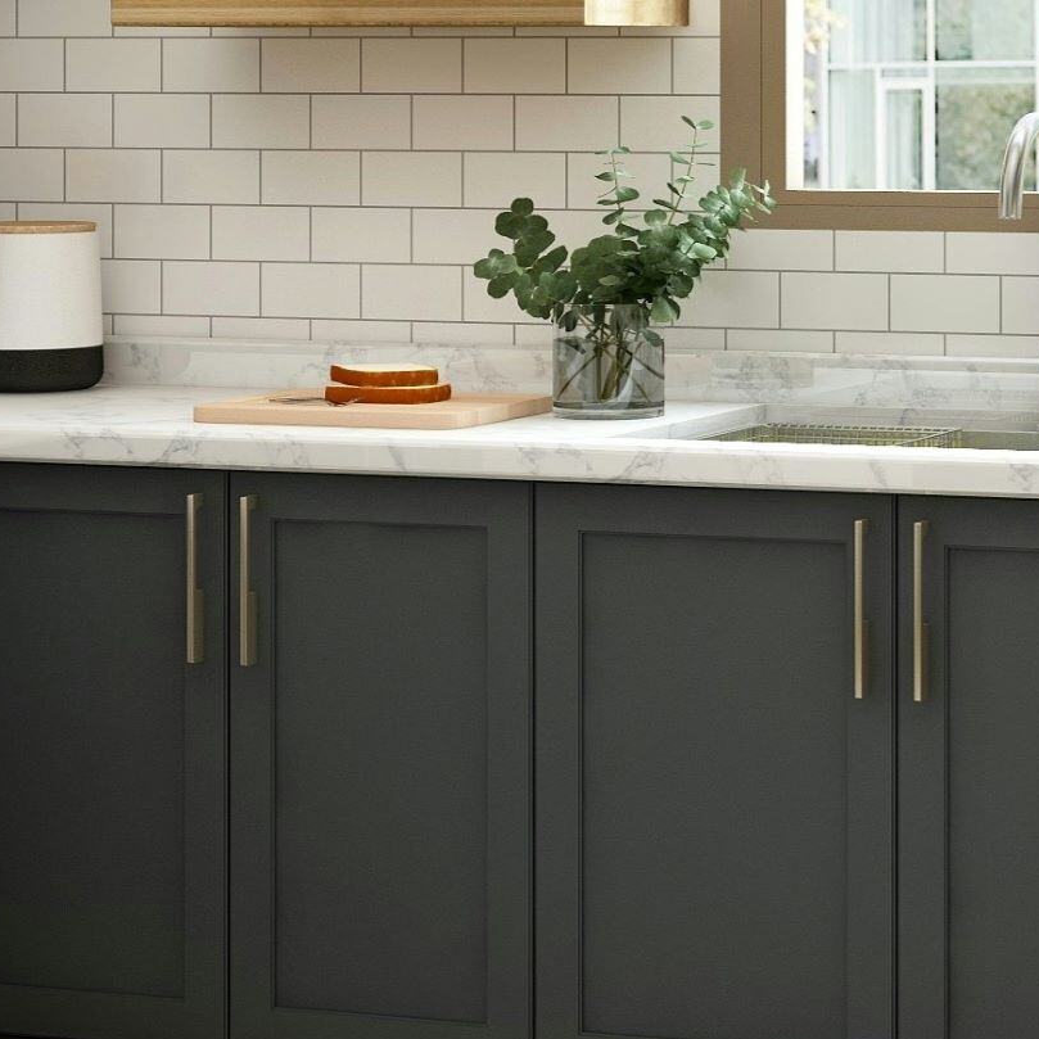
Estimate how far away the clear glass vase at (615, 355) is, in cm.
347.9
